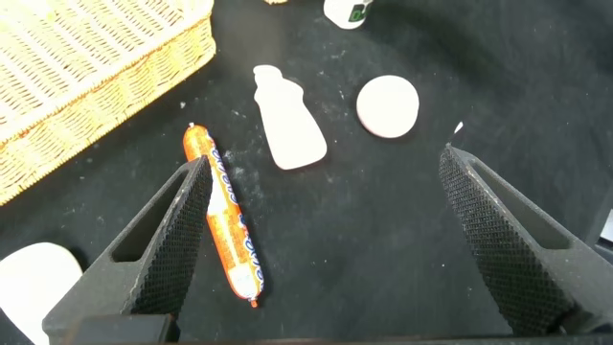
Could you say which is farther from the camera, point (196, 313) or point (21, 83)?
point (21, 83)

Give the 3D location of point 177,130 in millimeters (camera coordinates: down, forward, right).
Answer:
(-41, 314, -125)

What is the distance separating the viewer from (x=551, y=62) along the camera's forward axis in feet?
1.444

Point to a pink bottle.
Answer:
(287, 125)

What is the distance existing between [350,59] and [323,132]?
0.112 meters

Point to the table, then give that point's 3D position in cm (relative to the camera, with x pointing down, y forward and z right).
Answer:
(325, 192), at (2.1, 31.4, 2.5)

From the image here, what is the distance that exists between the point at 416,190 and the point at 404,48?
197 millimetres

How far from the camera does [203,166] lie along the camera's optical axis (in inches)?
4.46

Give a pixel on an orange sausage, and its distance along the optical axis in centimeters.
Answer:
(221, 225), 26.3 centimeters

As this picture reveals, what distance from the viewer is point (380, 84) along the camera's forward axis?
335 millimetres

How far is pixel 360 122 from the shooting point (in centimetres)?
35.3

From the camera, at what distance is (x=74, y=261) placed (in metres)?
0.245

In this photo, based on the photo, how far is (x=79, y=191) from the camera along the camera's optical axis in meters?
0.278

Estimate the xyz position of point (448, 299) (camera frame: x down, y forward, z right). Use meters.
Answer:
(0.122, 0.294, 0.142)

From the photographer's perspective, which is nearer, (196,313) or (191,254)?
(191,254)

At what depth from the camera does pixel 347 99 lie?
0.362 metres

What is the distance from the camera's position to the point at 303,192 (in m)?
0.311

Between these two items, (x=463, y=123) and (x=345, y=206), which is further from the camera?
(x=463, y=123)

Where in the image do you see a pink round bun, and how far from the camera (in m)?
[388,105], 0.331 m

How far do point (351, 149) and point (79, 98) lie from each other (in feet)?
0.832

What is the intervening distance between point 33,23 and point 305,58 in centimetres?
29.3
